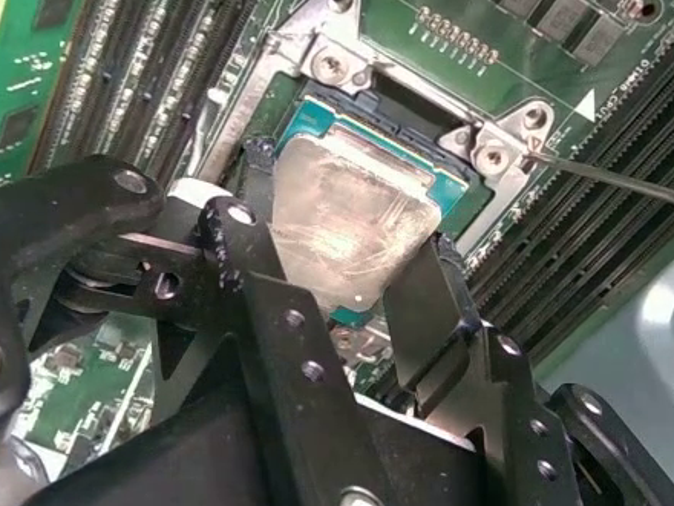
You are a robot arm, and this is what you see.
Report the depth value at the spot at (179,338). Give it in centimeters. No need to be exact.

11 cm.

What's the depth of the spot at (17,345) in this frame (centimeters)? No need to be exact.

6 cm.

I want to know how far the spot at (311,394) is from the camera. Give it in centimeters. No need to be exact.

7 cm.

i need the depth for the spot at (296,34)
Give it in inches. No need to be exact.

5 in.

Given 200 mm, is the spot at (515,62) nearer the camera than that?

Yes.

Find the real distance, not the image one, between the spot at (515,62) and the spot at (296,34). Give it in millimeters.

52 mm.

